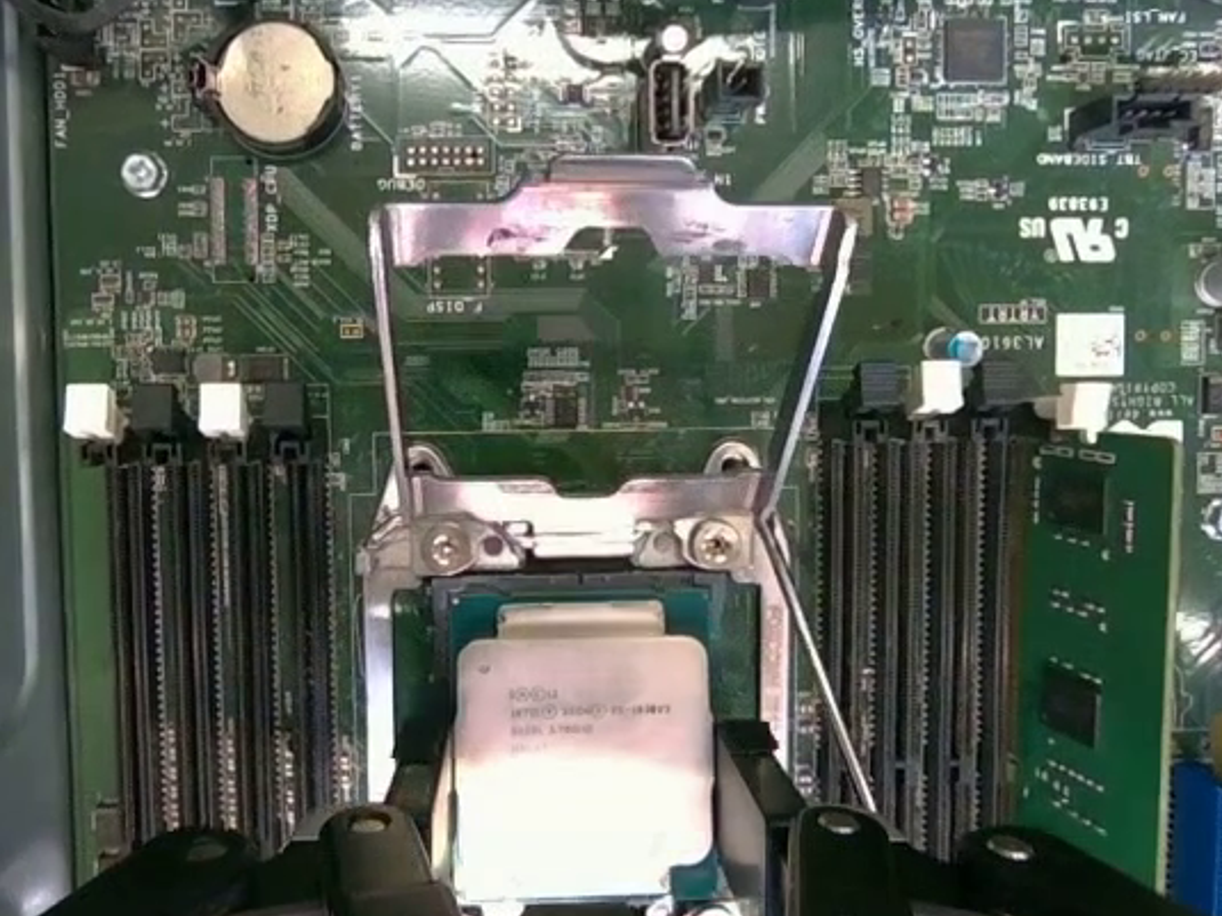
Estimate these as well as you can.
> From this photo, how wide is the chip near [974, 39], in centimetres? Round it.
1
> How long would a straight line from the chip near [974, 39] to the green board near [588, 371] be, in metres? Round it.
0.09
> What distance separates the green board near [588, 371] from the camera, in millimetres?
160
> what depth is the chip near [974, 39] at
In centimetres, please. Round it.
16
